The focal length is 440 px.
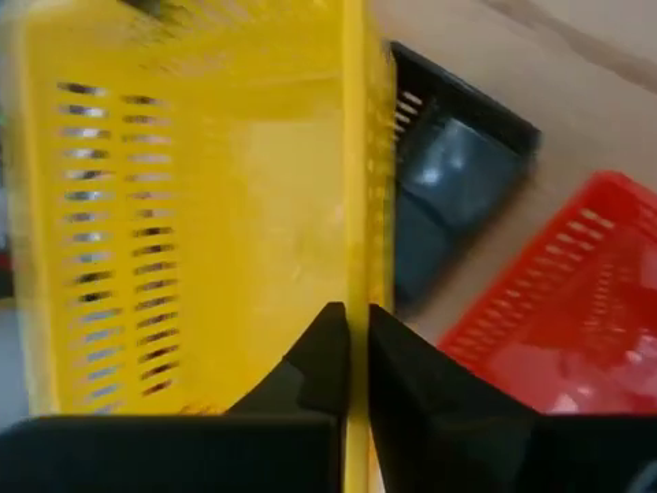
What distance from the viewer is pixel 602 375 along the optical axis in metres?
0.219

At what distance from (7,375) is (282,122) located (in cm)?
464.2

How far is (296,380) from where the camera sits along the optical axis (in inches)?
2.65

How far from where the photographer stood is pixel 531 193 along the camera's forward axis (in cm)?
24.7

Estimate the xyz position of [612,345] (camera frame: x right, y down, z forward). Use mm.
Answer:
(138, 48, 216)

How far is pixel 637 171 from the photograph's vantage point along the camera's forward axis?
0.705ft

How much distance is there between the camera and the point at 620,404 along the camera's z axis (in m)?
0.214

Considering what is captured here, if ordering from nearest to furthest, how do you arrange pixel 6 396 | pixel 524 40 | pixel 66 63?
pixel 66 63, pixel 524 40, pixel 6 396

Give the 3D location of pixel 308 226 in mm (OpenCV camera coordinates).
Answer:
(-8, -8, 177)

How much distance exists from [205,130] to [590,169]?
190 mm

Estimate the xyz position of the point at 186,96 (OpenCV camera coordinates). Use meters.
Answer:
(-0.059, -0.062, 0.181)

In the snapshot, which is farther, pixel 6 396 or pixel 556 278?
pixel 6 396

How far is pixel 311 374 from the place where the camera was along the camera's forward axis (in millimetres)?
69

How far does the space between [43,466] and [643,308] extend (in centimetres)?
24.3

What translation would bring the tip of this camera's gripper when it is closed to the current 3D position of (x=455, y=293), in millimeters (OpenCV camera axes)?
(71, 9, 165)

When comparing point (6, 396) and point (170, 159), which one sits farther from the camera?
point (6, 396)

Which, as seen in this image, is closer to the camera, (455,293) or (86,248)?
(86,248)

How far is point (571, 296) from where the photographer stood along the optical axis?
22.8 cm

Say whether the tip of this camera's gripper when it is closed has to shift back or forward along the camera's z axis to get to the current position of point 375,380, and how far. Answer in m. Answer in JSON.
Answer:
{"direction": "back", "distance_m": 0.020}

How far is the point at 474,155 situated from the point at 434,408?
23.1cm

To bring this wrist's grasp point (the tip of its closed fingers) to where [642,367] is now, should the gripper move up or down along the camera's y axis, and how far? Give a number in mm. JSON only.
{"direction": "down", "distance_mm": 37}

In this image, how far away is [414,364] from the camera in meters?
0.074

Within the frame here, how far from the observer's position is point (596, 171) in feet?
0.744

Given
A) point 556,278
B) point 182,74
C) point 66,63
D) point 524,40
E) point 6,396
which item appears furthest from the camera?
point 6,396

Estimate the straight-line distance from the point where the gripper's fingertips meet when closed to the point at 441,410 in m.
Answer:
0.050

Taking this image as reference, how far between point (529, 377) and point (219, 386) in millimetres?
162

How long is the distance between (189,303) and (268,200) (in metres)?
0.059
